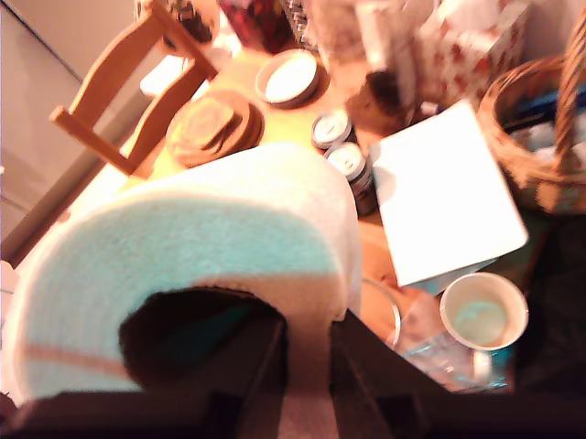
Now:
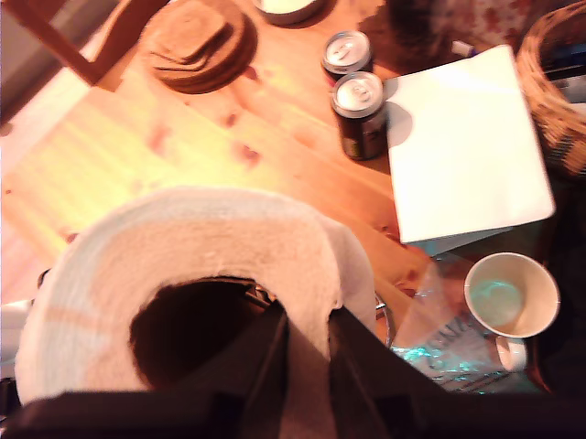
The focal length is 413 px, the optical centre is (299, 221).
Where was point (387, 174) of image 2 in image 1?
[380, 227]
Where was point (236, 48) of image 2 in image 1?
[245, 133]
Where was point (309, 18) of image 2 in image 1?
[305, 101]
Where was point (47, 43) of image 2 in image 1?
[90, 146]
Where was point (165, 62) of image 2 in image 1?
[187, 150]
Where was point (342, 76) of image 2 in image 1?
[327, 149]
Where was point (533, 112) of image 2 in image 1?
[498, 160]
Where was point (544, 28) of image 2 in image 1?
[498, 89]
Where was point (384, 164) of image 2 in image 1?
[376, 219]
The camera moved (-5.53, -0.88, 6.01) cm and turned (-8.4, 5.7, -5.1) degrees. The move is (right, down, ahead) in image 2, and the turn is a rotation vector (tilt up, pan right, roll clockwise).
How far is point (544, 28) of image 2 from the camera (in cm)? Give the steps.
Same point in image 1: (498, 89)
Lens distortion: small
Corrected for the turn = (498, 89) rotated by (8.4, -5.7, 5.1) degrees = (472, 43)
Shift in x = 472 - 544 = -72 px
Pixels from centre = 472 - 299 = 173 px
Depth = (focal length × move right - pixels from centre × move ahead) / shift = (413 × (-5.53) - 173 × 6.01) / (-72) = (-2283.89 - 1039.73) / (-72) = -3323.62 / (-72) = 46.2 cm
